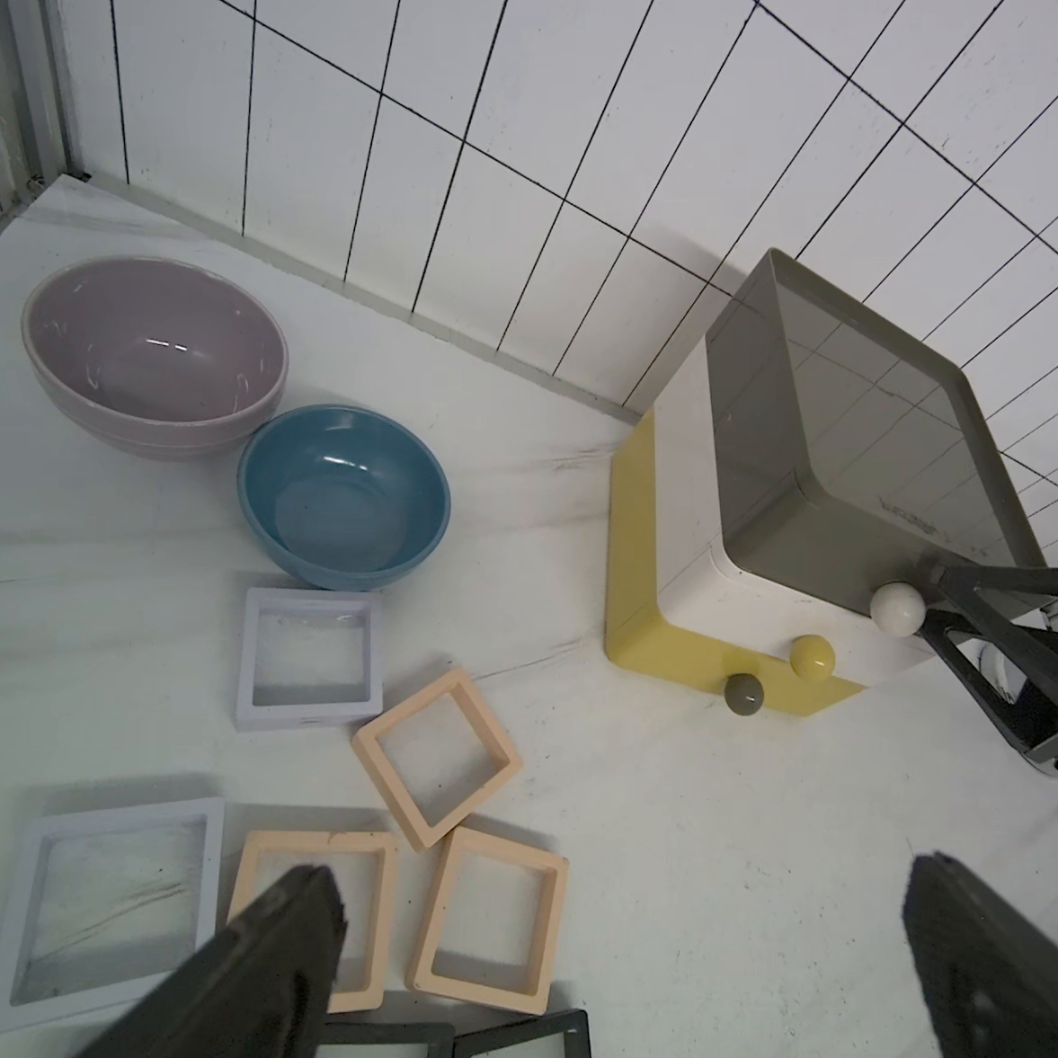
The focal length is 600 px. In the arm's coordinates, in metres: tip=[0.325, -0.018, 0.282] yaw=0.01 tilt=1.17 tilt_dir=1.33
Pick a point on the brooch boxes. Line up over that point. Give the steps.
Brooch boxes: at (439, 756)
Spot straight below the gripper: (315, 969)
Error right in the picture ≈ 0.043 m
Error up in the picture ≈ 0.099 m
Picture right, in the arm's axes = (cos(yaw), sin(yaw)) = (cos(0.01), sin(0.01)) = (1.000, 0.010)
Picture up, in the arm's axes = (-sin(yaw), cos(yaw)) = (-0.010, 1.000)
Move = error right × picture right + error up × picture up = 0.043 × (1.000, 0.010) + 0.099 × (-0.010, 1.000) = (0.042, 0.099) m
Target = tip + move = (0.325, -0.018) + (0.042, 0.099) = (0.367, 0.081) m
Distance to move = √(0.042² + 0.099²) = 0.108 m
Lined up already (within 0.02 m)? 0.108 ≥ 0.02, so no
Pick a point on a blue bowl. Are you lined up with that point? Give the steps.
Blue bowl: at (343, 496)
Spot straight below the gripper: (315, 969)
Error right in the picture ≈ -0.046 m, after correcting for the viewing angle (in raw pixels, the point is right of the landing spot)
Error up in the picture ≈ 0.240 m
Picture right, in the arm's axes = (cos(yaw), sin(yaw)) = (cos(0.01), sin(0.01)) = (1.000, 0.010)
Picture up, in the arm's axes = (-sin(yaw), cos(yaw)) = (-0.010, 1.000)
Move = error right × picture right + error up × picture up = -0.046 × (1.000, 0.010) + 0.240 × (-0.010, 1.000) = (-0.048, 0.240) m
Target = tip + move = (0.325, -0.018) + (-0.048, 0.240) = (0.277, 0.222) m
Distance to move = √((-0.048)² + 0.240²) = 0.245 m
Lined up (within 0.02 m)? 0.245 ≥ 0.02, so no
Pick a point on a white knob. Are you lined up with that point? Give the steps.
White knob: at (896, 609)
Spot straight below the gripper: (315, 969)
Error right in the picture ≈ 0.228 m
Error up in the picture ≈ 0.149 m
Picture right, in the arm's axes = (cos(yaw), sin(yaw)) = (cos(0.01), sin(0.01)) = (1.000, 0.010)
Picture up, in the arm's axes = (-sin(yaw), cos(yaw)) = (-0.010, 1.000)
Move = error right × picture right + error up × picture up = 0.228 × (1.000, 0.010) + 0.149 × (-0.010, 1.000) = (0.227, 0.151) m
Target = tip + move = (0.325, -0.018) + (0.227, 0.151) = (0.552, 0.133) m
Distance to move = √(0.227² + 0.151²) = 0.273 m
Lined up (within 0.02 m)? 0.273 ≥ 0.02, so no
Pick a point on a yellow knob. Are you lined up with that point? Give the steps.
Yellow knob: at (814, 658)
Spot straight below the gripper: (315, 969)
Error right in the picture ≈ 0.239 m
Error up in the picture ≈ 0.153 m
Picture right, in the arm's axes = (cos(yaw), sin(yaw)) = (cos(0.01), sin(0.01)) = (1.000, 0.010)
Picture up, in the arm's axes = (-sin(yaw), cos(yaw)) = (-0.010, 1.000)
Move = error right × picture right + error up × picture up = 0.239 × (1.000, 0.010) + 0.153 × (-0.010, 1.000) = (0.237, 0.155) m
Target = tip + move = (0.325, -0.018) + (0.237, 0.155) = (0.562, 0.137) m
Distance to move = √(0.237² + 0.155²) = 0.283 m
Lined up (within 0.02 m)? 0.283 ≥ 0.02, so no
